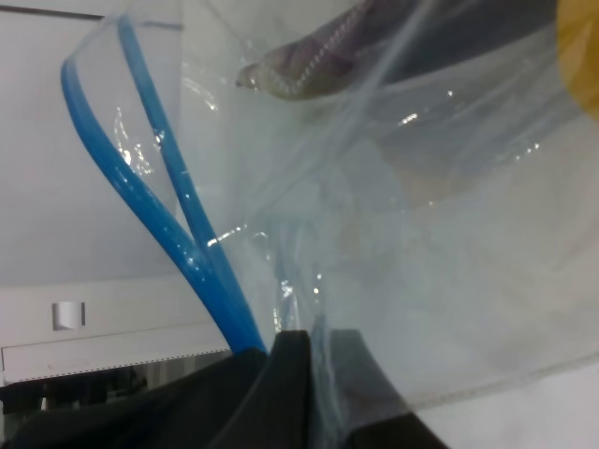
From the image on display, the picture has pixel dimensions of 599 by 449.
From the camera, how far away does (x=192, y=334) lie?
140.9cm

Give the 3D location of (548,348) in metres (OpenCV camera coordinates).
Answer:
(0.103, 0.052, 0.241)

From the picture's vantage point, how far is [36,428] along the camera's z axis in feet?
0.272

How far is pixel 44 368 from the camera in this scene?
1.298 m

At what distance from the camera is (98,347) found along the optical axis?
1352 millimetres

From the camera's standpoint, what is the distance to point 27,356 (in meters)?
1.285

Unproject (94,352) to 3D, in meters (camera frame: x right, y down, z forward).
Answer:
(-0.486, 0.298, 1.348)

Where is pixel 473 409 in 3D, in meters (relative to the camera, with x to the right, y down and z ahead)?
(0.077, 0.083, 0.260)

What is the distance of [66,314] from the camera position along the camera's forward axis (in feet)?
4.315

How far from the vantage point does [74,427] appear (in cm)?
8.5

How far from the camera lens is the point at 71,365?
52.23 inches

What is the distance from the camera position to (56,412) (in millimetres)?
89
